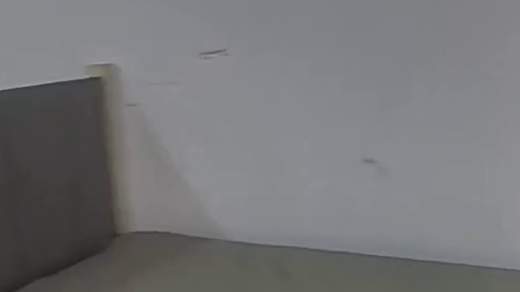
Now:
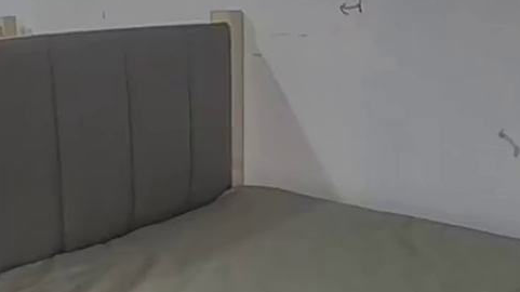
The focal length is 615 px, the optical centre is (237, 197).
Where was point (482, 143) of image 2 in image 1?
[351, 169]
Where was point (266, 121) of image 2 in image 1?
[147, 167]
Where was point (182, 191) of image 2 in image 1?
[68, 243]
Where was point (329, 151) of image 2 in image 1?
[208, 191]
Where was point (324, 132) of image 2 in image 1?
[202, 173]
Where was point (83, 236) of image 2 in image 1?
out of view
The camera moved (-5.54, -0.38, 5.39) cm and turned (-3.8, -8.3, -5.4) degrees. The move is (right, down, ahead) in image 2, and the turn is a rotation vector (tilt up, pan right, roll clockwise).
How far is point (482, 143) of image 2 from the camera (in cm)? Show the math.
Match in image 1: (351, 169)
Lens distortion: too large to triangulate
Estimated depth ~ 105.3 cm
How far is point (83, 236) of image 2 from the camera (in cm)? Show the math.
Match in image 1: out of view, so can't triangulate
Estimated depth ~ 101.6 cm
